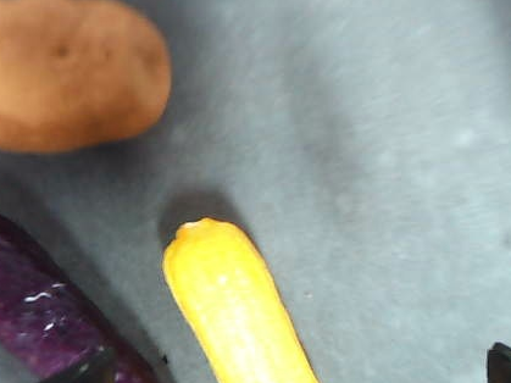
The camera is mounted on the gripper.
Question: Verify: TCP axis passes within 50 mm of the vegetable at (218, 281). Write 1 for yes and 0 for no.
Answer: 1

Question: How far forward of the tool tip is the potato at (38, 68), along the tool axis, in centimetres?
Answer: 10.0

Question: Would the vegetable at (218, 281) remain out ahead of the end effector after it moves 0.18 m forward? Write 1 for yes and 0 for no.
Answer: 0

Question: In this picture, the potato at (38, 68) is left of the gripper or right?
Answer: left

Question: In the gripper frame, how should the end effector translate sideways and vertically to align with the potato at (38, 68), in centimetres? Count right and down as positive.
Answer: (-9.7, -6.3)

